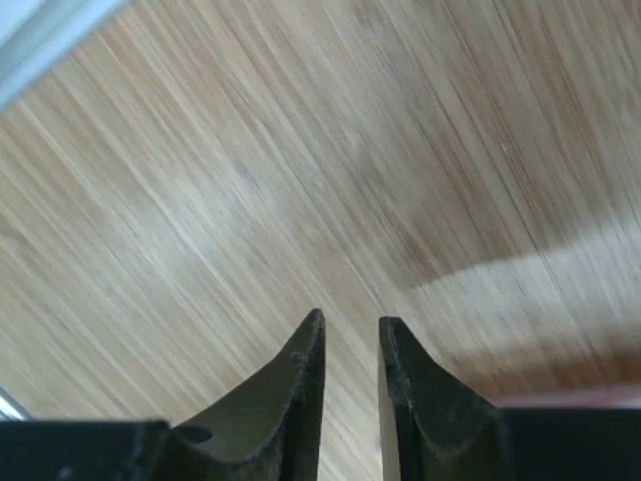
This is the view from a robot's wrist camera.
- Checking: how far is pixel (x=310, y=287) from pixel (x=390, y=218) in centimeters? Round it. Just the number.
= 4
- Depth estimate for pixel (x=310, y=287), please. In centimeters, please. Round it. Just the number.
= 17
- depth from camera for pixel (x=239, y=389)
In centimeters, please. Round it. Just the number.
= 10
- If I'm looking through this camera, how far away is pixel (x=202, y=42) in centimeters? Round it. Just the number.
= 14
- Tell me the distance from the viewpoint to pixel (x=306, y=267). In centimeters, please. Round it. Just the number.
= 17
- Depth reading at pixel (x=343, y=242) in centimeters? Round it. Just the number.
= 16
- How far does the camera sit from pixel (x=390, y=218) in centimeters? Round it. Just the number.
= 15
- depth from camera for pixel (x=566, y=276)
In centimeters, please. Round it. Just the number.
= 13
